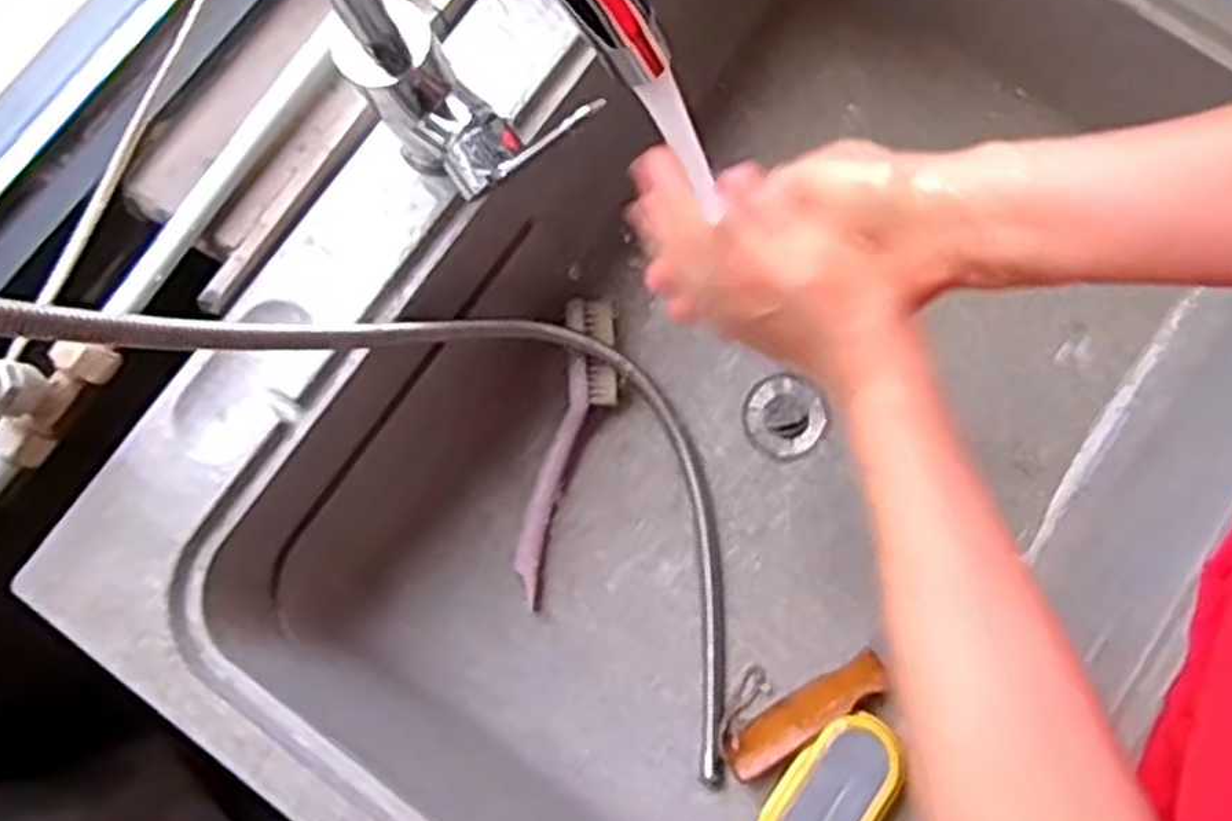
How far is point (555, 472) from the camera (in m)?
0.724
